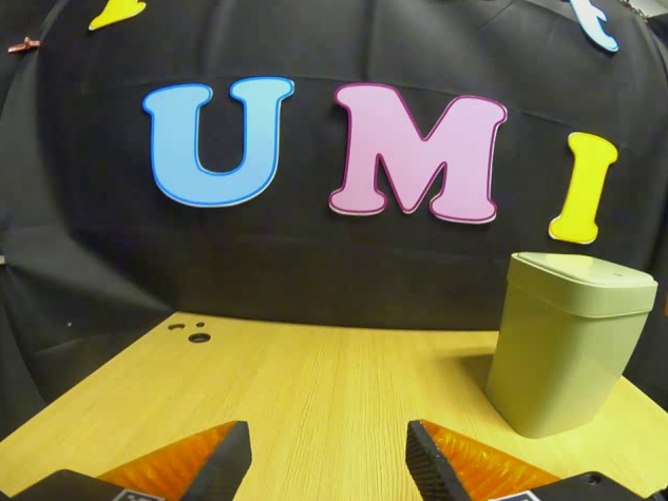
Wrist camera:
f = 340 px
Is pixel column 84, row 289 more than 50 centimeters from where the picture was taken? Yes.
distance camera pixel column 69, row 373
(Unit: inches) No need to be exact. Around 25 inches.
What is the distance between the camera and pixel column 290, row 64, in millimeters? Around 622 millimeters.
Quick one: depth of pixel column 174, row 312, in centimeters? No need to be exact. Around 83 centimeters.
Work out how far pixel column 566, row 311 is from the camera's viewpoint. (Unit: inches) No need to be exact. Around 13 inches.
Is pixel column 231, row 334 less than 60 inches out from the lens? Yes.
